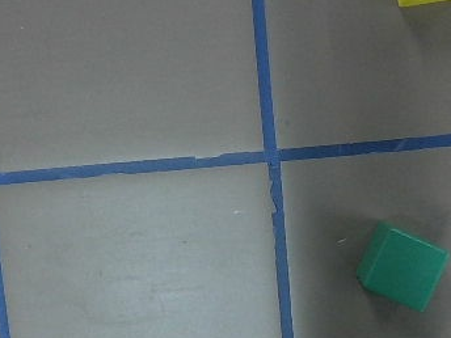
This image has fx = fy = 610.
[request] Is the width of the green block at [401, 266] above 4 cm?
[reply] Yes
